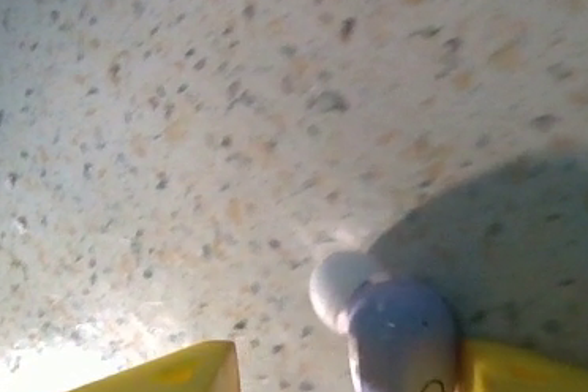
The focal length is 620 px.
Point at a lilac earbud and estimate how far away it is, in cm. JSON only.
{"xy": [400, 327], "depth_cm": 8.8}
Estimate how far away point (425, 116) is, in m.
0.091
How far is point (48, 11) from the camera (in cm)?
13.8
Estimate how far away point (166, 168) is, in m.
0.123
